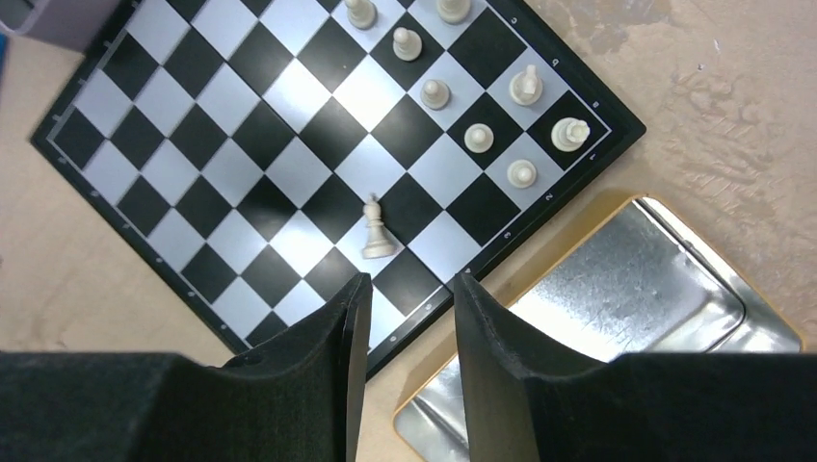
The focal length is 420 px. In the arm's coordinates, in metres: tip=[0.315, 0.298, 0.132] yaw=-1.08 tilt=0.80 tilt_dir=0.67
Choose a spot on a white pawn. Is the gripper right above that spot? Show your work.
White pawn: pixel (407, 45)
Going straight down, the gripper lands at: (444, 244)
Gap right in the picture ~ -0.019 m
Gap up in the picture ~ 0.110 m
Picture right, in the arm's axes = (cos(yaw), sin(yaw)) = (cos(-1.08), sin(-1.08)) = (0.471, -0.882)
Picture up, in the arm's axes = (-sin(yaw), cos(yaw)) = (0.882, 0.471)
Move = gap right * picture right + gap up * picture up = -0.019 * (0.471, -0.882) + 0.110 * (0.882, 0.471) = (0.088, 0.069) m
Target = tip + move = (0.315, 0.298) + (0.088, 0.069) = (0.403, 0.367) m
Distance to move = sqrt(0.088**2 + 0.069**2) = 0.112 m
Lined up (within 0.02 m)? 0.112 >= 0.02, so no
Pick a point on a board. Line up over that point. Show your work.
Board: pixel (239, 115)
Going straight down, the gripper lands at: (444, 244)
Gap right in the picture ~ -0.126 m
Gap up in the picture ~ 0.078 m
Picture right, in the arm's axes = (cos(yaw), sin(yaw)) = (cos(-1.08), sin(-1.08)) = (0.471, -0.882)
Picture up, in the arm's axes = (-sin(yaw), cos(yaw)) = (0.882, 0.471)
Move = gap right * picture right + gap up * picture up = -0.126 * (0.471, -0.882) + 0.078 * (0.882, 0.471) = (0.009, 0.148) m
Target = tip + move = (0.315, 0.298) + (0.009, 0.148) = (0.324, 0.446) m
Distance to move = sqrt(0.009**2 + 0.148**2) = 0.148 m
Lined up before moving (within 0.02 m)? 0.148 >= 0.02, so no
